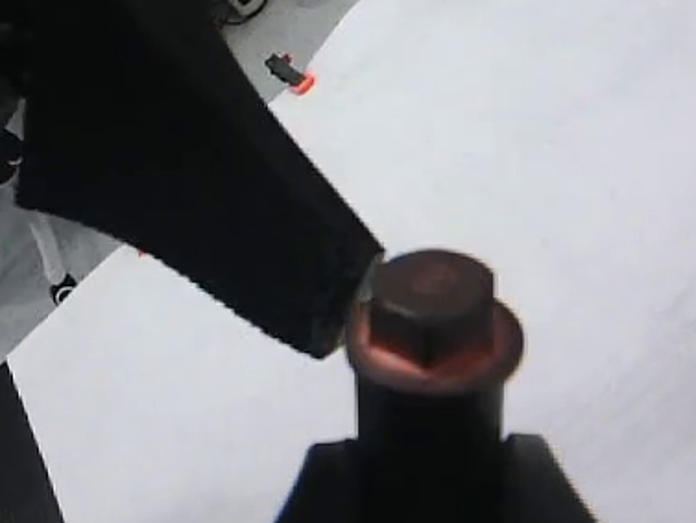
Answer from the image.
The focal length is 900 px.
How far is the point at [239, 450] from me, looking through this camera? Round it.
~52 centimetres.
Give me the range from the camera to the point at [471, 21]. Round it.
~61 centimetres.
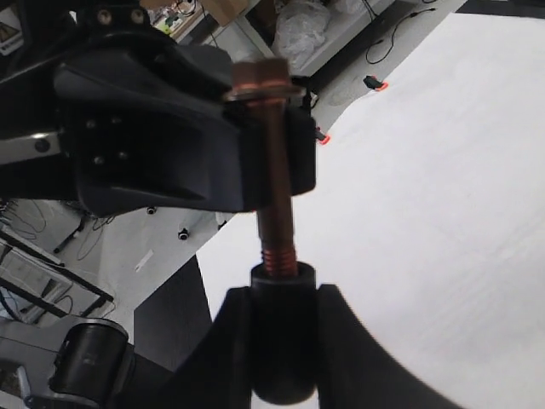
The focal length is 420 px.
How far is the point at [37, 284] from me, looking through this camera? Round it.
~305 centimetres.
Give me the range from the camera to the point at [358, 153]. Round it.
~64 centimetres.
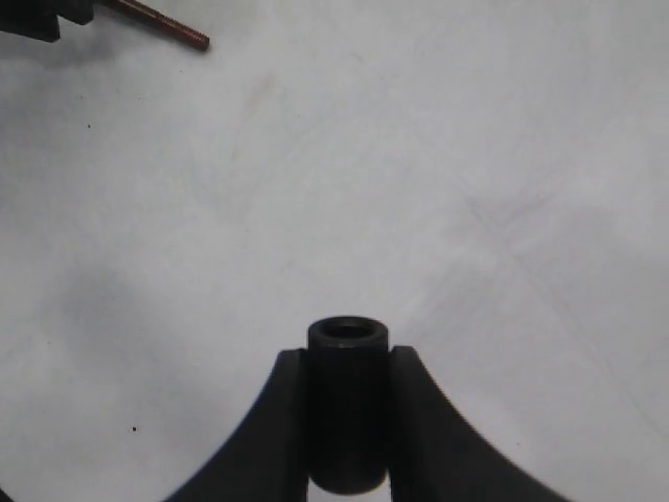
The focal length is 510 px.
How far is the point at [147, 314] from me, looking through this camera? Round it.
~29 centimetres.
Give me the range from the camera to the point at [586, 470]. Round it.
~34 centimetres.
